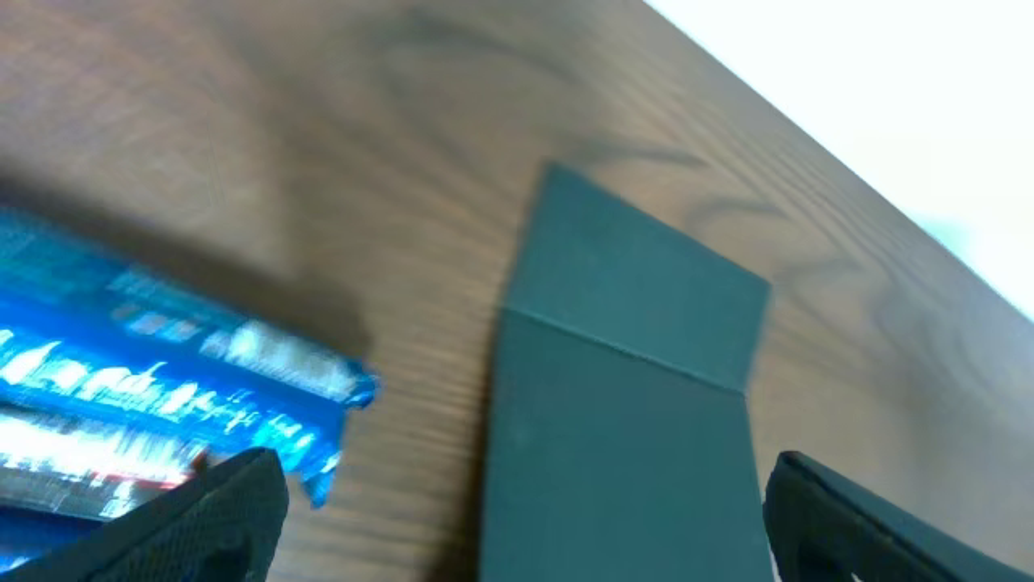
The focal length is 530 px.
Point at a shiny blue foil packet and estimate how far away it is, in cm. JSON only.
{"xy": [126, 353], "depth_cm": 15.0}
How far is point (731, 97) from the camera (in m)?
0.34
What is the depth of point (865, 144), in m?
0.39
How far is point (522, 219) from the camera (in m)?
0.26
